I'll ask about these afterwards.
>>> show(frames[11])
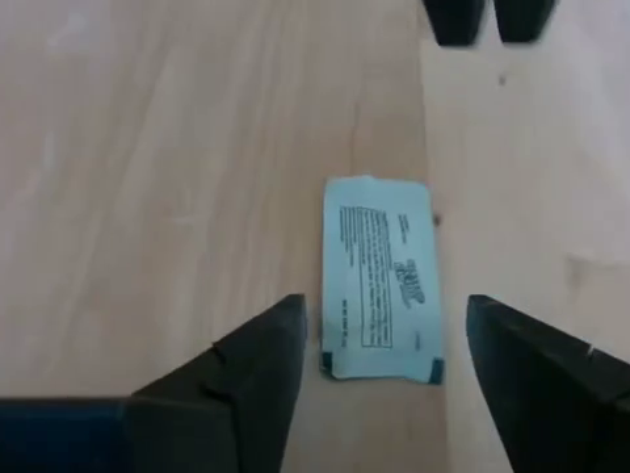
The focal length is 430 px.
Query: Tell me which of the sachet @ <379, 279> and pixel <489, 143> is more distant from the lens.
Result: Pixel <489, 143> is farther.
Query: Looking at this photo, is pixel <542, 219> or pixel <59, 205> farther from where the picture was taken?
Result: Probably pixel <542, 219>.
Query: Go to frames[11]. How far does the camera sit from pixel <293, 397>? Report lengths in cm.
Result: Roughly 9.2 cm.
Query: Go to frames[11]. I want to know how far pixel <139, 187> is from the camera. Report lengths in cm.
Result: 11.8 cm or so.
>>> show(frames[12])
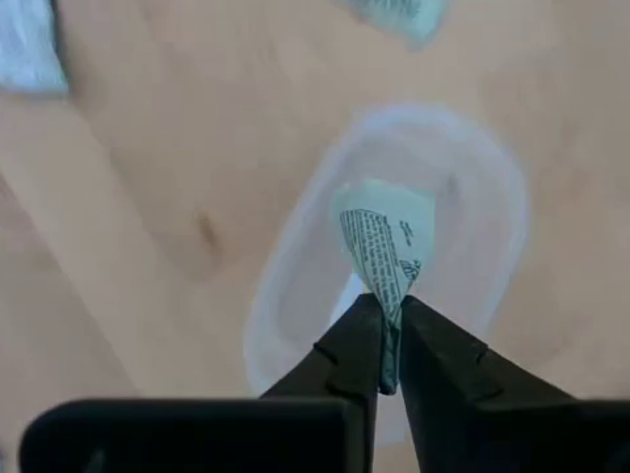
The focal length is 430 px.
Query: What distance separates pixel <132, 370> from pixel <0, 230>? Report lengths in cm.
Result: I'd say 9.2 cm.
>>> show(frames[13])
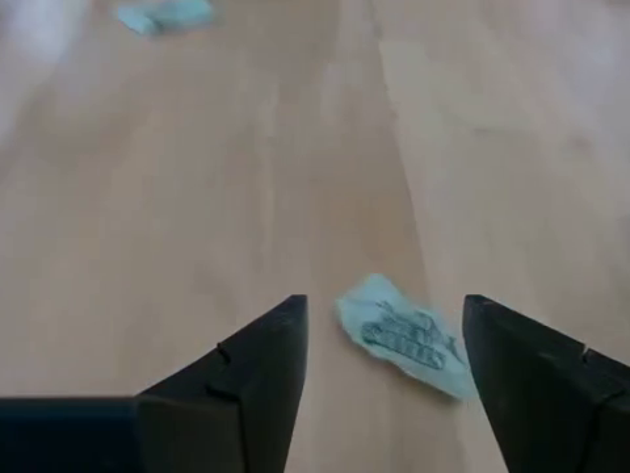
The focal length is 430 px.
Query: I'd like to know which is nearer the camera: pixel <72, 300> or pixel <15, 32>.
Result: Going with pixel <72, 300>.
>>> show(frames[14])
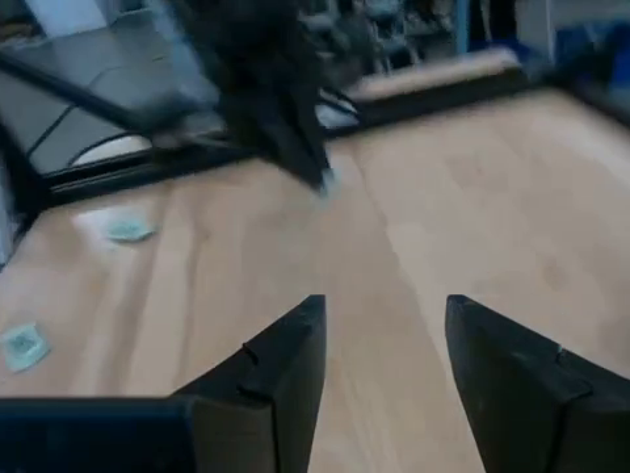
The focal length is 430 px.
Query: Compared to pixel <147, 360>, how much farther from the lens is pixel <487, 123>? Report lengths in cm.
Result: That's about 18.3 cm.
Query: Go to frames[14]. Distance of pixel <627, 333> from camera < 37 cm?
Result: yes
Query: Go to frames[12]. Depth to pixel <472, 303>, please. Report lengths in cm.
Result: The camera is 23.8 cm from pixel <472, 303>.
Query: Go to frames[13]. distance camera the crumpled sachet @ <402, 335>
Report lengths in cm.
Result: Roughly 15.3 cm.
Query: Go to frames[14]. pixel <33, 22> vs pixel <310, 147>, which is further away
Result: pixel <33, 22>
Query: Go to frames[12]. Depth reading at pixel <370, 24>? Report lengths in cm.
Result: Somewhere near 20.6 cm.
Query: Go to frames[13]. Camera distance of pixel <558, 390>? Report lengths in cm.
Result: Pixel <558, 390> sits about 6.4 cm away.
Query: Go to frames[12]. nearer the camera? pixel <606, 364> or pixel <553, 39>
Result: Should be pixel <553, 39>.
